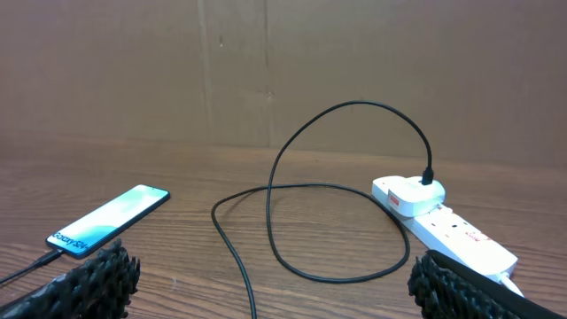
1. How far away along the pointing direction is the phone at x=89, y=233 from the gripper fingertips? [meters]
0.235 meters.
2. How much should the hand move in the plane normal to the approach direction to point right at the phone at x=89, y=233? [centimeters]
26.0 centimeters to the left, 18.2 centimeters down.
